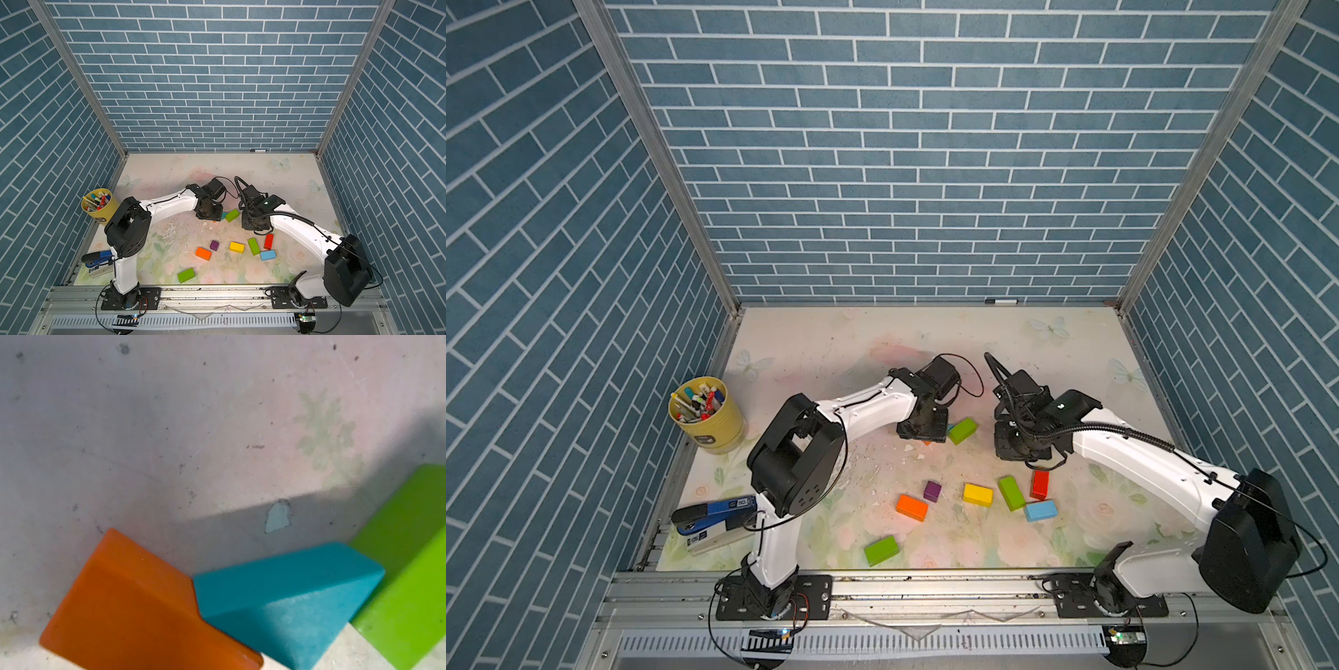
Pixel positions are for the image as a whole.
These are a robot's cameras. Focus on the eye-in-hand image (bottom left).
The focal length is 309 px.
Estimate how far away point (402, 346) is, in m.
0.103
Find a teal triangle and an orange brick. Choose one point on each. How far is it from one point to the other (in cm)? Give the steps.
Teal triangle: pixel (284, 602), depth ≈ 8.9 cm
Orange brick: pixel (145, 626), depth ≈ 8.2 cm
Gap across the image ≈ 3.8 cm
Depth gap = 8.9 − 8.2 = 0.7 cm
Distance = √(gap across the image² + depth gap²) = √(3.8² + 0.7²) = 3.9 cm
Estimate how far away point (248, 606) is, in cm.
8.8
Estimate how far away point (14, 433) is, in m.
0.094
